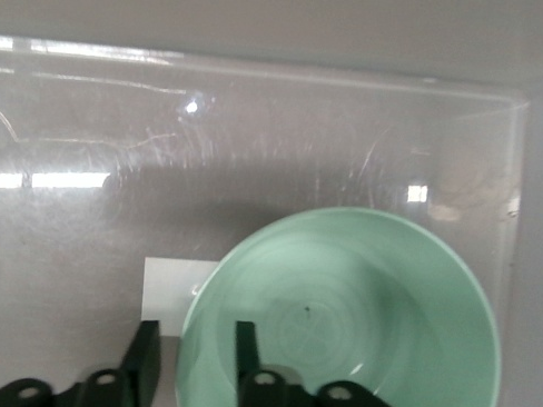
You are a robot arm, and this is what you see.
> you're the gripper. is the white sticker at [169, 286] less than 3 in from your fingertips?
yes
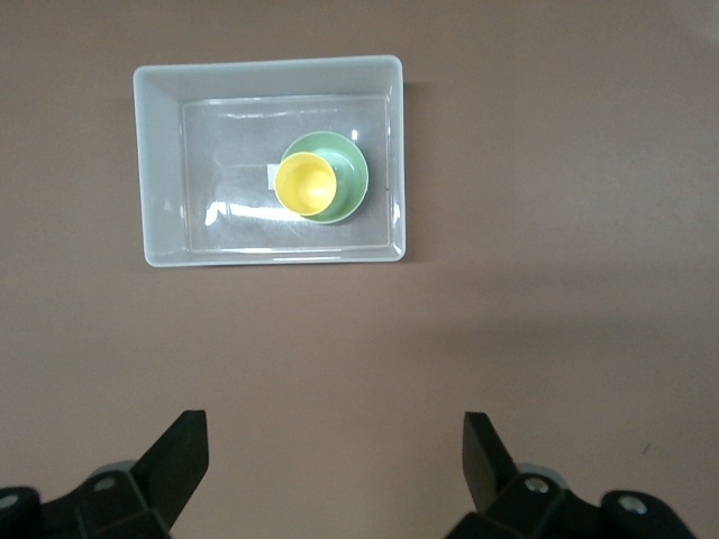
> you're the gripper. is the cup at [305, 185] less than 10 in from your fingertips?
no
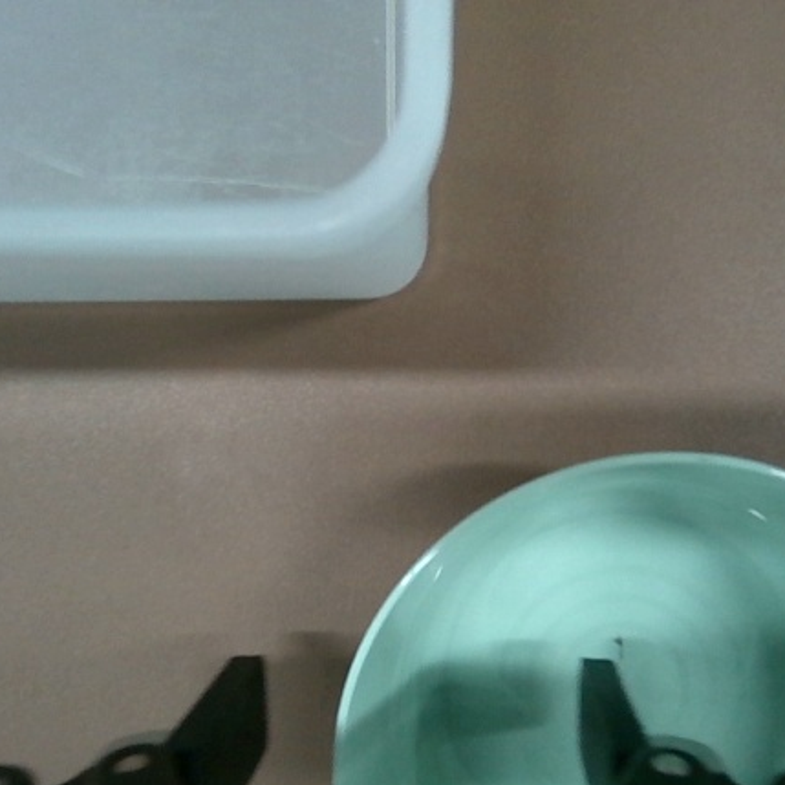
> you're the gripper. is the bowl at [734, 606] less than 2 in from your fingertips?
no
